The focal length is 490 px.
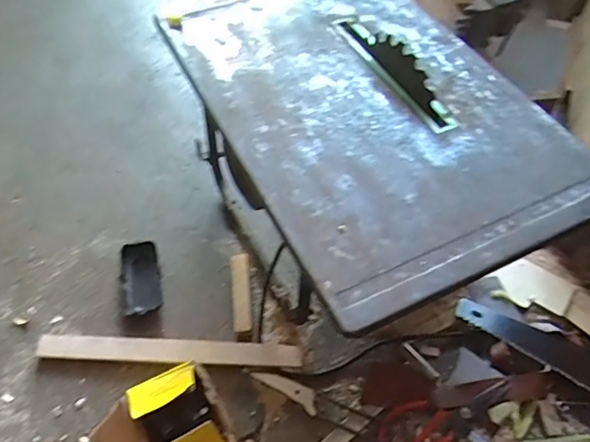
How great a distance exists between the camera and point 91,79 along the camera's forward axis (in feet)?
3.06

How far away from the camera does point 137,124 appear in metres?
0.87

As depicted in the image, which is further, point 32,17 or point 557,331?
point 32,17

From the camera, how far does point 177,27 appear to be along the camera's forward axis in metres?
0.61

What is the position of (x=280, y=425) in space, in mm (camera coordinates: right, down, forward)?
(-17, 239, 573)

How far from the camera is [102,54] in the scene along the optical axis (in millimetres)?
980

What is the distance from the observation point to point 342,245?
430mm

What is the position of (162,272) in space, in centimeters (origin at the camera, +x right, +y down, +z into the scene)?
(-18.5, 7.3, 68.6)

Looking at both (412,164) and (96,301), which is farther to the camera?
(96,301)

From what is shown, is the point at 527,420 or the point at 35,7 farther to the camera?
the point at 35,7

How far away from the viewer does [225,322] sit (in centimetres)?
63.6

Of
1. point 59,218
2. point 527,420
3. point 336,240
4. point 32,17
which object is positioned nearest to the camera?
point 336,240

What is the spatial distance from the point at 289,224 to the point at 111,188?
1.459 ft

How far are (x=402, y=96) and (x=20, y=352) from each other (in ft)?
1.84

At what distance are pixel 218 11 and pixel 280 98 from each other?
0.18 m

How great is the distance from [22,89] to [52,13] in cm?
26.3

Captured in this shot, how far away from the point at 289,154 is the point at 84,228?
39.6 centimetres

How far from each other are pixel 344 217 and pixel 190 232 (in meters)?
0.34

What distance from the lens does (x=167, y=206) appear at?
0.76 metres

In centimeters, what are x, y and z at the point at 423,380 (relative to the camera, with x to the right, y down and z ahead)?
(15.3, 19.1, 58.7)

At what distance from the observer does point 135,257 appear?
2.215ft

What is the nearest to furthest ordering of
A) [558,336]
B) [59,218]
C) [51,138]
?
[558,336]
[59,218]
[51,138]

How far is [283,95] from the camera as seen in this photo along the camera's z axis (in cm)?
54.8
